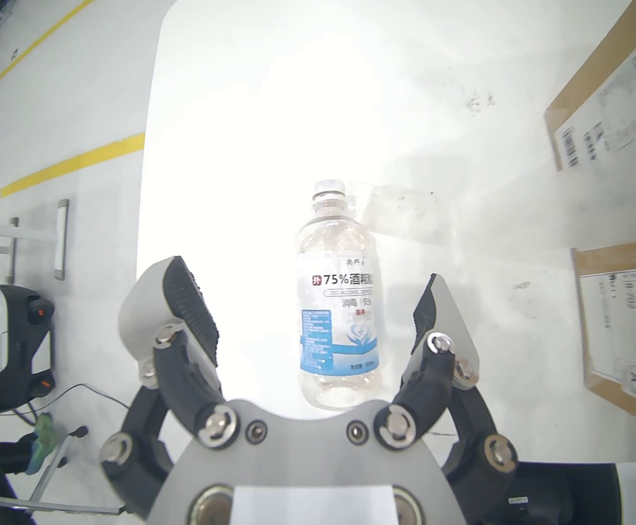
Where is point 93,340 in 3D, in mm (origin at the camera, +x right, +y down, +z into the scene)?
(-1144, 400, 1187)

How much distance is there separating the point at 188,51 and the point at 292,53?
0.17 m

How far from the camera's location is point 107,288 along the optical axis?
1171 millimetres

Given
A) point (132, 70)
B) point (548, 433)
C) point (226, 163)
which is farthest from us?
point (132, 70)

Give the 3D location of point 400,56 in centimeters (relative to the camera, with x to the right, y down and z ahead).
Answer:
(9.2, -20.9, 22.6)

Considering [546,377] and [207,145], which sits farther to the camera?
[207,145]

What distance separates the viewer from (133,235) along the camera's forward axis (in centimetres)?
113.3

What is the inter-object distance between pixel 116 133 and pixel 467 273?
1713 millimetres

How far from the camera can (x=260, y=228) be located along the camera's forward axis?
26.3 cm

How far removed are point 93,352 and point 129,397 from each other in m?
0.34

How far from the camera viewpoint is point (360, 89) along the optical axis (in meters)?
0.24

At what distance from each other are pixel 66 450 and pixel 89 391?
50.1cm

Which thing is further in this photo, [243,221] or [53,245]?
[53,245]

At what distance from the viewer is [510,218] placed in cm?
19.3

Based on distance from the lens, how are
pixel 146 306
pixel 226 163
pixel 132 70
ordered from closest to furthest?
pixel 146 306 → pixel 226 163 → pixel 132 70

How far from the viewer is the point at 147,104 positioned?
115.8cm

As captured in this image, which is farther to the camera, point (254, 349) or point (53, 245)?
point (53, 245)

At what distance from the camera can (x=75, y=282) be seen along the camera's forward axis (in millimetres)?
1248

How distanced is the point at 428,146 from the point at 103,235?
1550mm

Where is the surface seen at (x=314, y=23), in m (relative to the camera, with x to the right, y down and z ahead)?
(0.005, -0.279, 0.257)

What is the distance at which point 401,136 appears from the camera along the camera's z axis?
8.77 inches

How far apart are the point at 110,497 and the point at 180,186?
6.012 ft

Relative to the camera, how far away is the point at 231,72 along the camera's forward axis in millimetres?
287
